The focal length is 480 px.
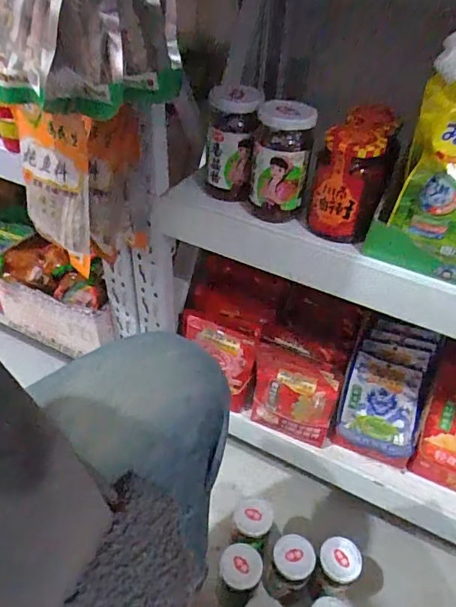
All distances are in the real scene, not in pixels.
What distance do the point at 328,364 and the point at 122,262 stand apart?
316mm

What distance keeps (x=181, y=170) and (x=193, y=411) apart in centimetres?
44.5

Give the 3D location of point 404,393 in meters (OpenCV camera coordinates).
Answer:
(0.275, 0.140, 0.748)

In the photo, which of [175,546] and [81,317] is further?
[81,317]

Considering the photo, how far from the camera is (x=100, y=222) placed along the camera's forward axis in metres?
0.558

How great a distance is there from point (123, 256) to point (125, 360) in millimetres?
259

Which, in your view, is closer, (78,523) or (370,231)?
(78,523)

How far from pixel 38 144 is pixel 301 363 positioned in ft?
1.387

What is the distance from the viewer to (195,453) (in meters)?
0.412

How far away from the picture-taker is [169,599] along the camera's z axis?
11.63 inches

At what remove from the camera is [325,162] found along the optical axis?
18.11 inches

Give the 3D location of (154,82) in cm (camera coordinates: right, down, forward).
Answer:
(-6.0, -18.1, 39.3)

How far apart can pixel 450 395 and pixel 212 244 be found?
0.454 metres

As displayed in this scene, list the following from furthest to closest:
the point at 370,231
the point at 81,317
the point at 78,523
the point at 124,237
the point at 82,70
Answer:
the point at 81,317, the point at 124,237, the point at 370,231, the point at 82,70, the point at 78,523

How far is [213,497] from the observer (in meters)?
0.879

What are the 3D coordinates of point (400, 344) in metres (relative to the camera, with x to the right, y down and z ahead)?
(0.285, 0.067, 0.793)

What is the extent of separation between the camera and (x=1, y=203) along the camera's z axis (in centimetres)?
100.7

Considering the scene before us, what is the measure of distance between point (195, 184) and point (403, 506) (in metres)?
0.542

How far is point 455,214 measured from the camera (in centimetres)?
42.2

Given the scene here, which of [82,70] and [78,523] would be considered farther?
[82,70]

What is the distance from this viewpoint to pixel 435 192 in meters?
0.423

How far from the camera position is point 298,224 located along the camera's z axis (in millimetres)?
522

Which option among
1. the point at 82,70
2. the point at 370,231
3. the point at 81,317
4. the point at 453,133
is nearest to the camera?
the point at 82,70
